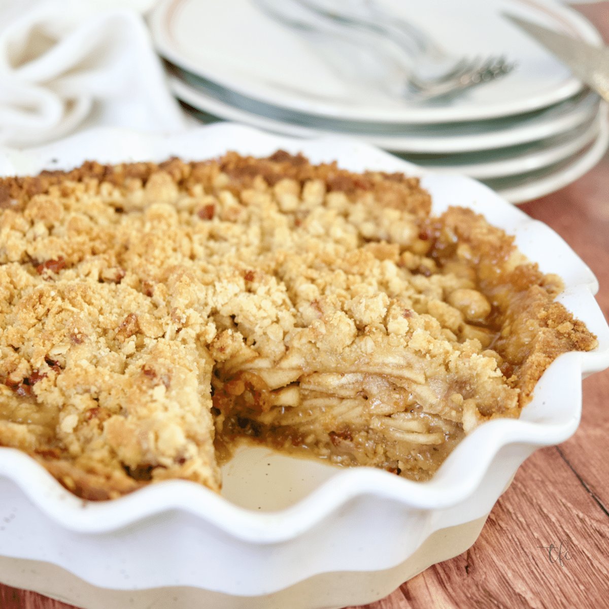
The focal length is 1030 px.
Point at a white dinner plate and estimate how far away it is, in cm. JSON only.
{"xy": [392, 133], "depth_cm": 48.6}
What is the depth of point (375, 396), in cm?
39.6
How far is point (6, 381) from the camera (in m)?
0.363
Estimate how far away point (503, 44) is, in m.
0.563
